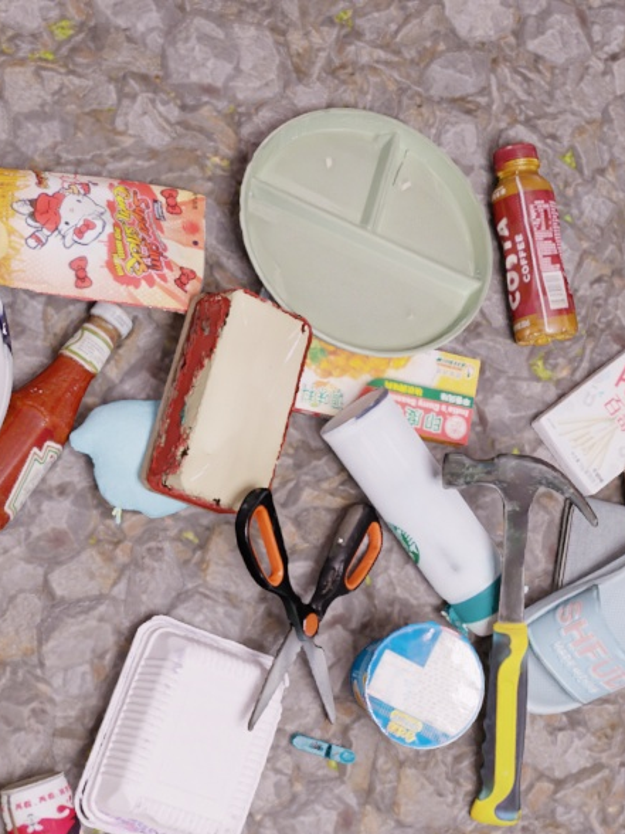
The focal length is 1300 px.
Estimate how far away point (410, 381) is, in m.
1.111
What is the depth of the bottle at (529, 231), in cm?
115.9
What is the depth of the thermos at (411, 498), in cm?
109.3
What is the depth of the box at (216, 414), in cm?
101.6
